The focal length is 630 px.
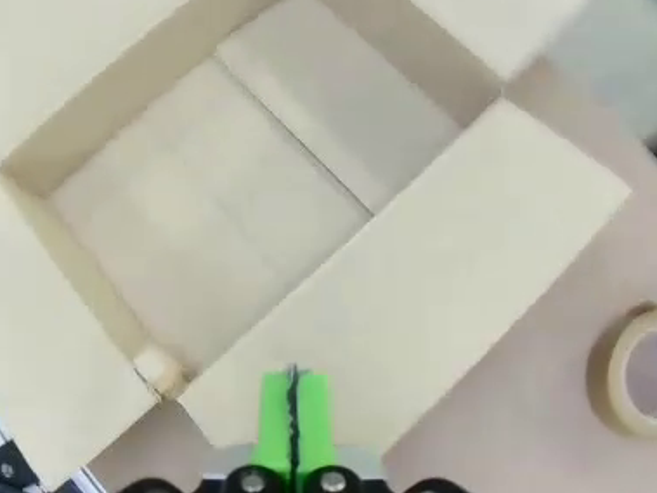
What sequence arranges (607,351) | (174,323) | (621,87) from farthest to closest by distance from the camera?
(621,87), (174,323), (607,351)

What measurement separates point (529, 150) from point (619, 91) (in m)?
1.31

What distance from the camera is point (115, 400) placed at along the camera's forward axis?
16.43 inches

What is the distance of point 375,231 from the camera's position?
0.45 meters

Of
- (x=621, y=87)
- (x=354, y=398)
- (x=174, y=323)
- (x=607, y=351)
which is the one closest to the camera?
(x=354, y=398)

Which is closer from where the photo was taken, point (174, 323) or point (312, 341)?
point (312, 341)

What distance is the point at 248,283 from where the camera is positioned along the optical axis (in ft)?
1.77

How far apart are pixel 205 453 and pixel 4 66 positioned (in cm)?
37.4

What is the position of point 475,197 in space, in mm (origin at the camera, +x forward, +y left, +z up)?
(451, -110, 36)

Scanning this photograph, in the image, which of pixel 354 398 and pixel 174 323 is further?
pixel 174 323

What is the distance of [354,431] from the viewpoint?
40.5 cm

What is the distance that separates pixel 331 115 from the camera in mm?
574

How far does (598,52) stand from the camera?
5.101ft

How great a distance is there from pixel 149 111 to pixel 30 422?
31.6 cm

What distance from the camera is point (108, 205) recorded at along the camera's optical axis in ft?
1.83

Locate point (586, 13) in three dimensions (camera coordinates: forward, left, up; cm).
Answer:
(158.7, -75.5, 65.7)

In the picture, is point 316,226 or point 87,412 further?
point 316,226

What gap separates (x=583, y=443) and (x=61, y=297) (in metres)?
0.46

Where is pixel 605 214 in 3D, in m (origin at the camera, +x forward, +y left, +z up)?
(0.407, -0.196, 0.022)

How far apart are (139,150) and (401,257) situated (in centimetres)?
28.4

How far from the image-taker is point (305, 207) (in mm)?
555

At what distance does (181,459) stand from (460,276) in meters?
0.29

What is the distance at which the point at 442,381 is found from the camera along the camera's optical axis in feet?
1.30
